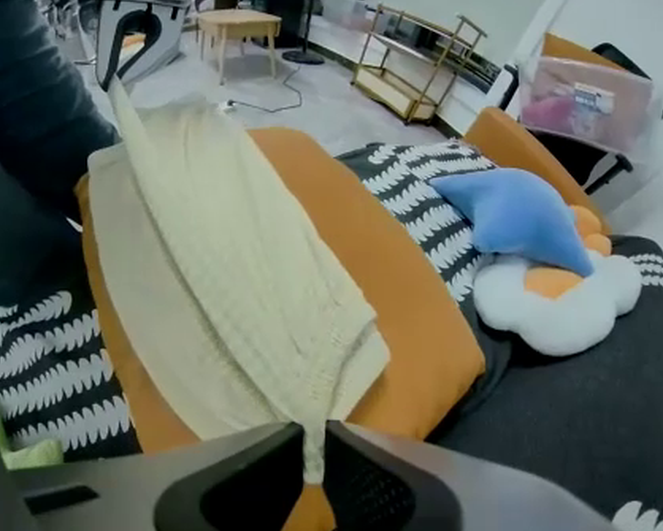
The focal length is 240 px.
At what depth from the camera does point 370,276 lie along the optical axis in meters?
0.264

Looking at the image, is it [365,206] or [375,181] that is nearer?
[365,206]

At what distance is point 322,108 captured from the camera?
1.476m

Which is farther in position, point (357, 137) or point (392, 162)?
point (357, 137)

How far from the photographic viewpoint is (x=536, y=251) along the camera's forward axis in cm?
39.7

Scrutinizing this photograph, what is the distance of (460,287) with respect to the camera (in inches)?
15.59

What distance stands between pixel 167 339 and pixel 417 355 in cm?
23.4

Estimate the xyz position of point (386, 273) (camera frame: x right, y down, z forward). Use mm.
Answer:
(63, 8, 274)

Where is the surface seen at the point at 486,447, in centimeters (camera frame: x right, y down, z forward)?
(18.4, 20.1, 20.0)

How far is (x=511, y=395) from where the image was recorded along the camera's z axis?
260mm

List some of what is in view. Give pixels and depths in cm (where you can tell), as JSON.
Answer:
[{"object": "white cloud-shaped pillow", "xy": [559, 294]}, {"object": "blue star plush", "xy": [519, 214], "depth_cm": 39.2}]

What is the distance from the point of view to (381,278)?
26.9cm

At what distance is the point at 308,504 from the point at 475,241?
0.476 m

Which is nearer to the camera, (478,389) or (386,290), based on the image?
(386,290)

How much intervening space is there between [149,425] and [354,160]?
1.874 ft

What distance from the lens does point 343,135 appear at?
1.342 metres

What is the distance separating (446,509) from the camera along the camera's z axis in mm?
36

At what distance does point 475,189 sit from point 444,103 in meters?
1.574
